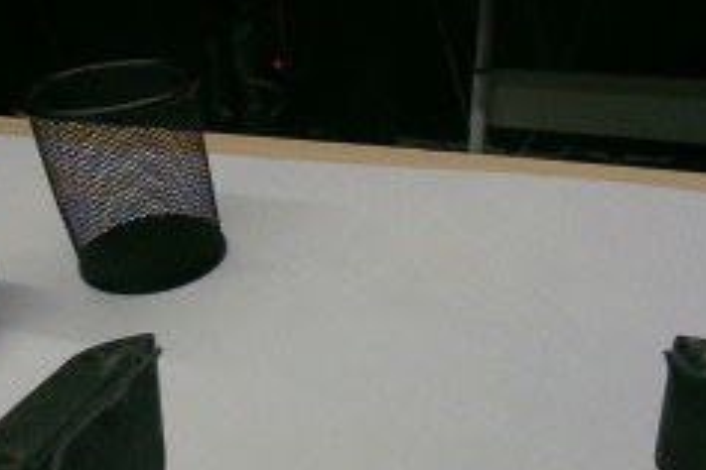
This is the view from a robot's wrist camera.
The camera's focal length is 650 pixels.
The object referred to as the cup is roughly 127 millimetres long.
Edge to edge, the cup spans 75 millimetres.
